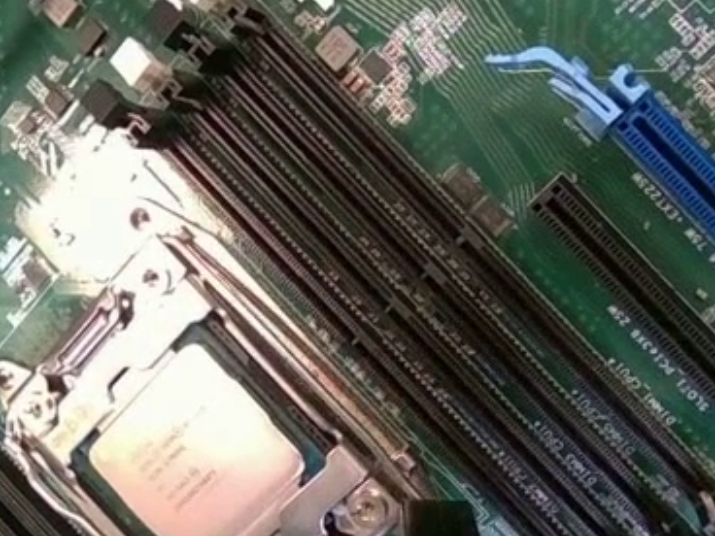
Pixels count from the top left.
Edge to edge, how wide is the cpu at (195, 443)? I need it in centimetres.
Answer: Around 3.8 centimetres across.
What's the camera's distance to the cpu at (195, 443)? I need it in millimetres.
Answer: The cpu at (195, 443) sits about 171 millimetres away.
